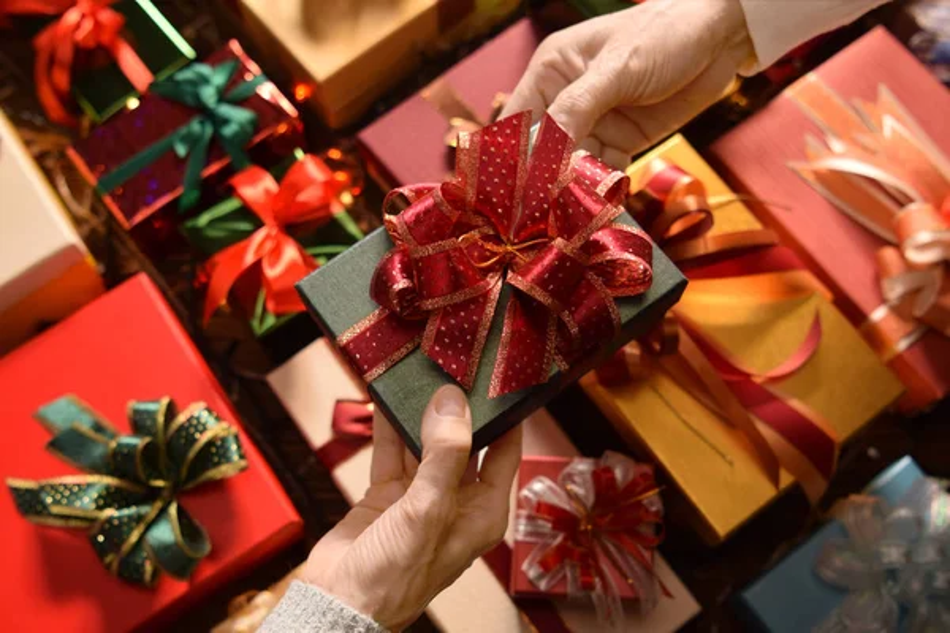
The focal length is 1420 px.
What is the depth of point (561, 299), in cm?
75.3
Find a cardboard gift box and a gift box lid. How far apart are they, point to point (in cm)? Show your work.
Cardboard gift box: at (491, 572), depth: about 93.2 cm
Gift box lid: at (425, 375), depth: about 77.1 cm
Offset in the image plane: about 14.1 cm
Depth offset = 93.2 - 77.1 = 16.1 cm
Total distance = sqrt(offset in the image plane^2 + depth offset^2) = sqrt(14.1^2 + 16.1^2) = 21.4 cm
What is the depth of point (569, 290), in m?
0.755
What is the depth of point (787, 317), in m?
0.955
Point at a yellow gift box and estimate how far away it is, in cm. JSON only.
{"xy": [759, 347], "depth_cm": 95.0}
